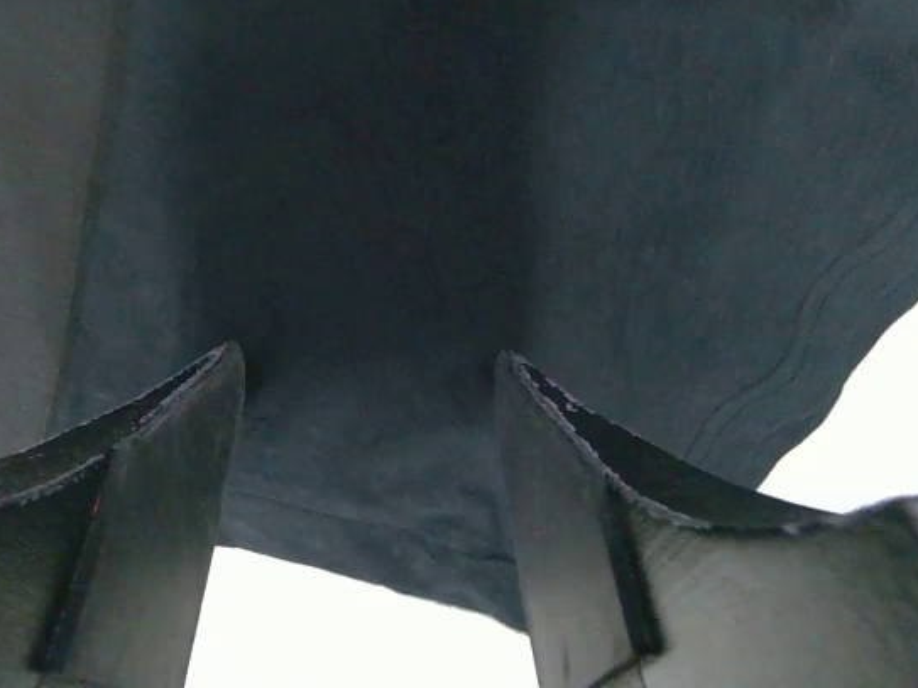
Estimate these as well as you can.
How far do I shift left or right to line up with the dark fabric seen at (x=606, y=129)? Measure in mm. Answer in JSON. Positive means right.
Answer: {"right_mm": 48}
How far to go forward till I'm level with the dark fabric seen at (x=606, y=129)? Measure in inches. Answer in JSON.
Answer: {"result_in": 1}
